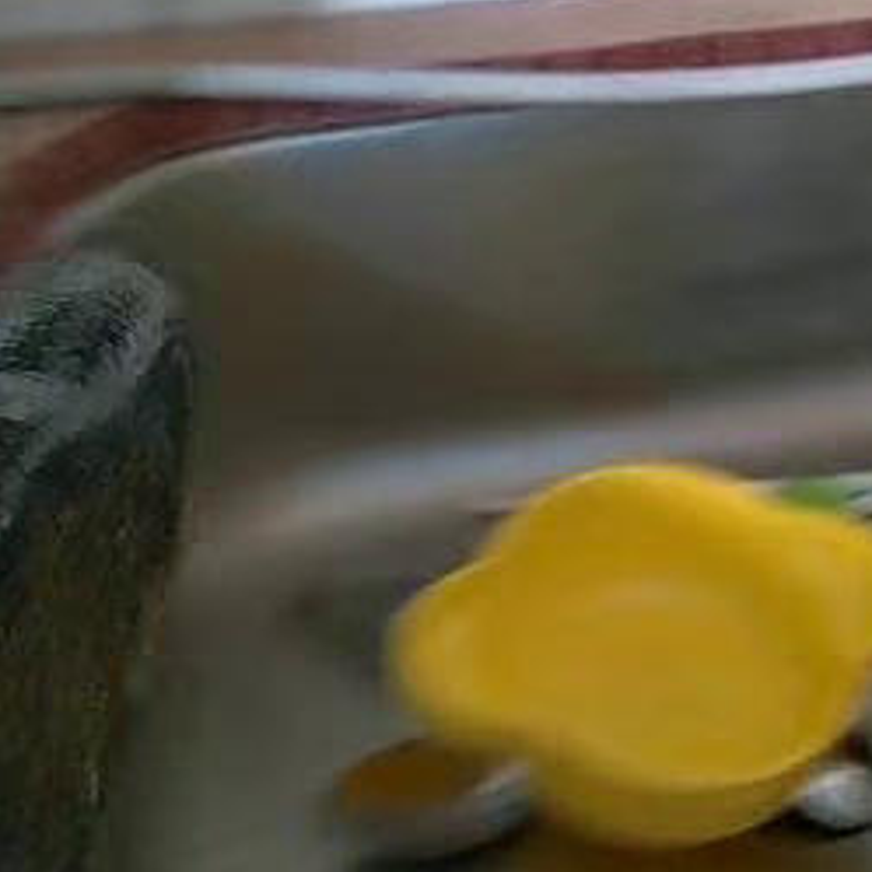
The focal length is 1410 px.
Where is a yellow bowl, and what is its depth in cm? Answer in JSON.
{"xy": [670, 632], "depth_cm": 39.4}
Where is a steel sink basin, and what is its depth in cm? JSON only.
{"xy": [653, 253], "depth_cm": 47.7}
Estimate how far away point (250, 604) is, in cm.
43.7
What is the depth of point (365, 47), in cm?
47.6
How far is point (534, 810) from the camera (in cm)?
37.4
